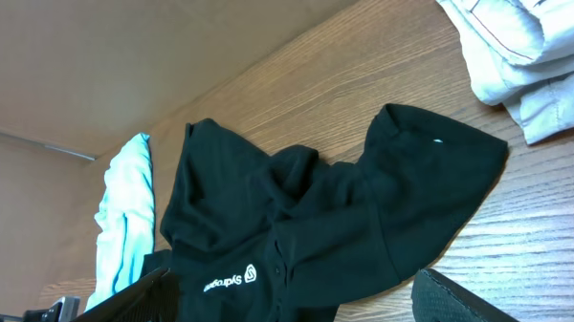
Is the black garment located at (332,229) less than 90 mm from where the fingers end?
No

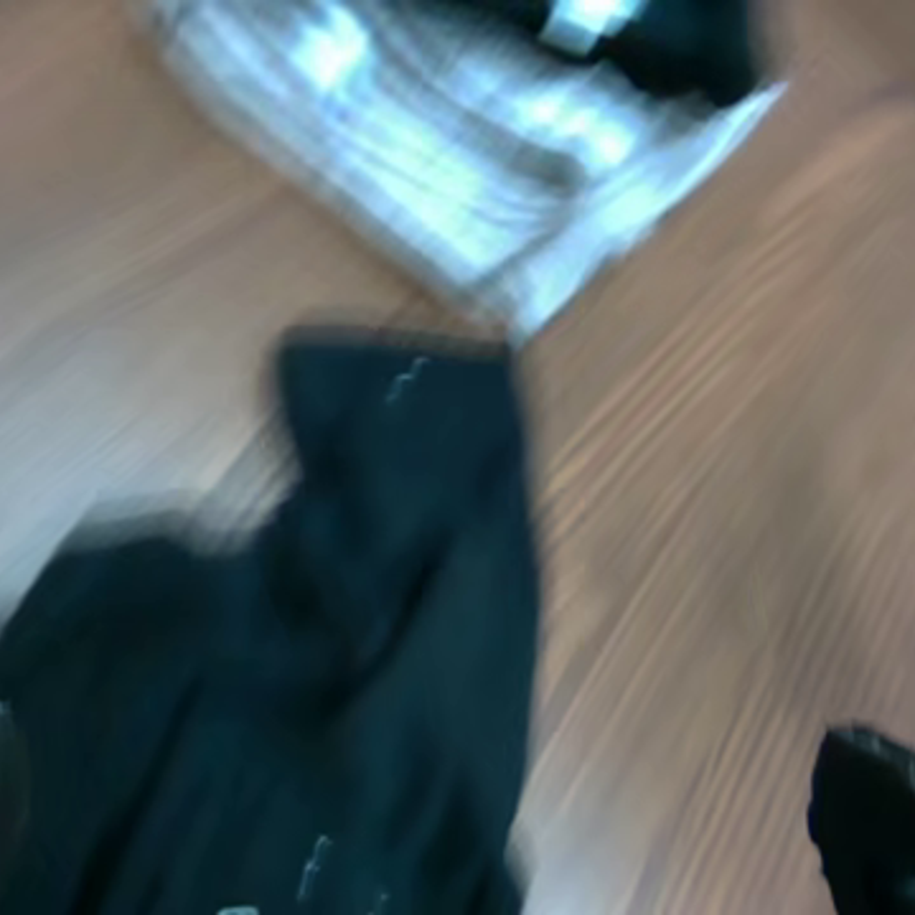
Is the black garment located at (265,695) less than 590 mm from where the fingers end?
Yes

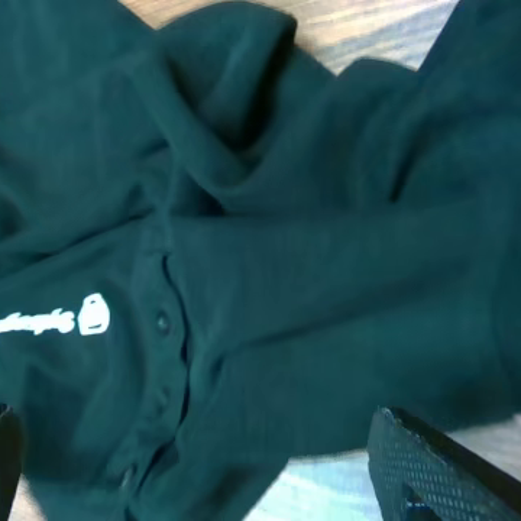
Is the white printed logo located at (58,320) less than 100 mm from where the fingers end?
No

